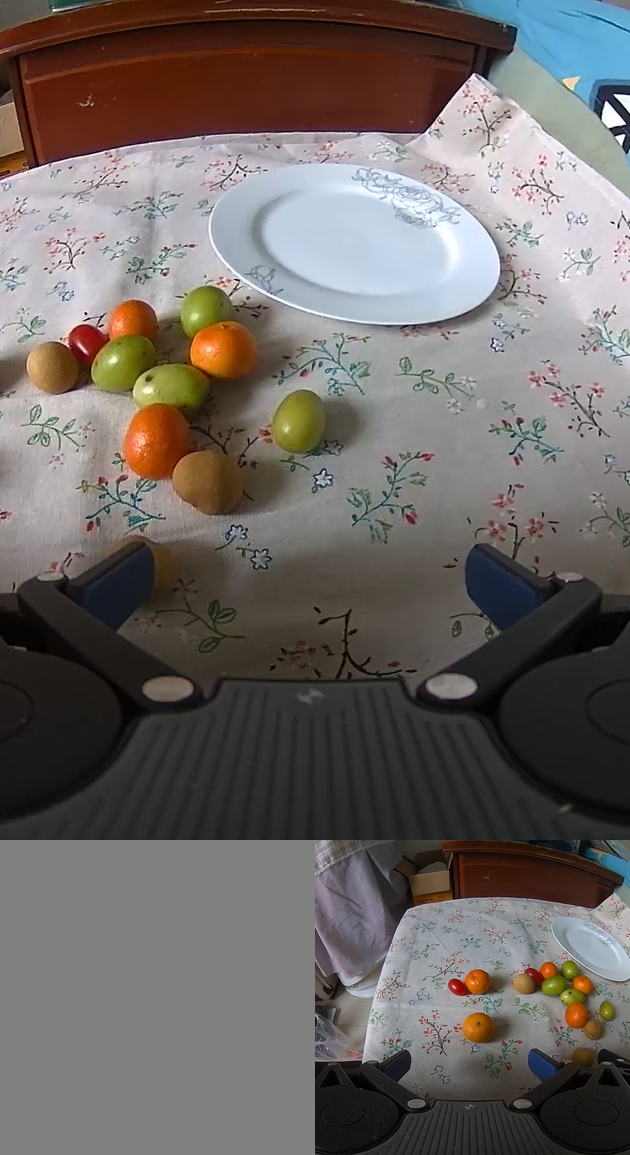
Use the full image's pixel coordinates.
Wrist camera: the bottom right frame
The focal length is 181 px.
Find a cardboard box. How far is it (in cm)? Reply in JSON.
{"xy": [430, 881], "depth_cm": 44.2}
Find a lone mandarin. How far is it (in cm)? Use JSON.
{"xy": [479, 1027], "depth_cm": 18.8}
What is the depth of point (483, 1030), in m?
0.188
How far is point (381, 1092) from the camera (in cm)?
6.7
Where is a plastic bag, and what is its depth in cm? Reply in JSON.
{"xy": [322, 1036], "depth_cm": 41.7}
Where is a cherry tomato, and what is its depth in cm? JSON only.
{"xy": [457, 986], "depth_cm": 23.4}
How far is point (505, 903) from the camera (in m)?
0.386
